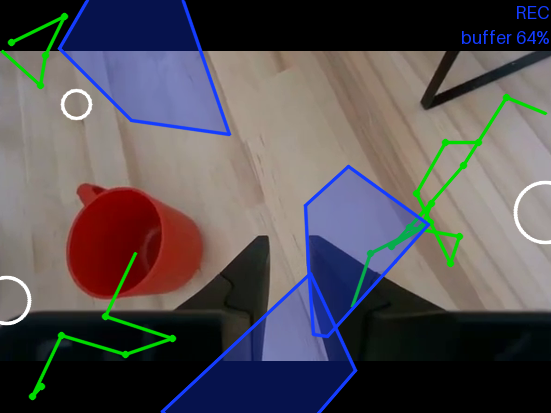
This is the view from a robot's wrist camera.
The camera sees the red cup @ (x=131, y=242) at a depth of 0.301 metres.
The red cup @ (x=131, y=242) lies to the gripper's left.
